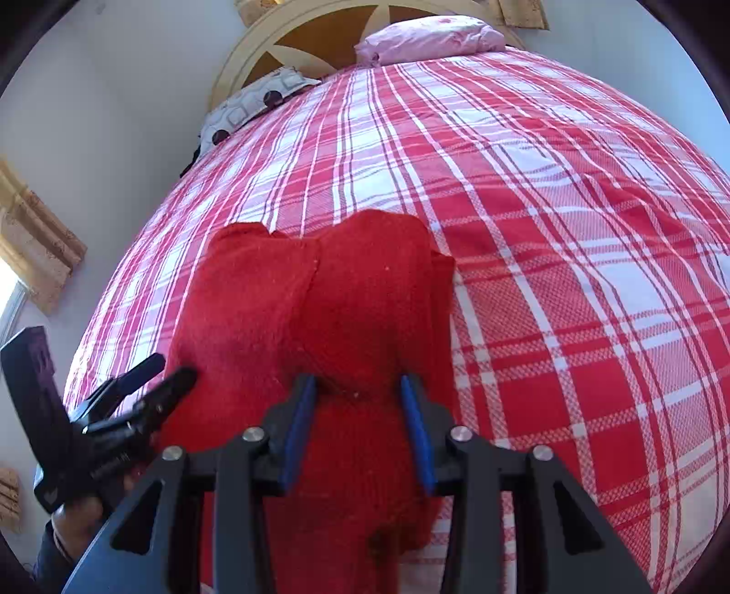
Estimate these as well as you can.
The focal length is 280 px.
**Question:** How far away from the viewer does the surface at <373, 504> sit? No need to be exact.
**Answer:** 10 cm

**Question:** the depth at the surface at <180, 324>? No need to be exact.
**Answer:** 18 cm

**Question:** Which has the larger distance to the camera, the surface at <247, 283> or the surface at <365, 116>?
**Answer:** The surface at <365, 116>

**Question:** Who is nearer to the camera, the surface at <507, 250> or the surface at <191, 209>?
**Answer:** The surface at <507, 250>

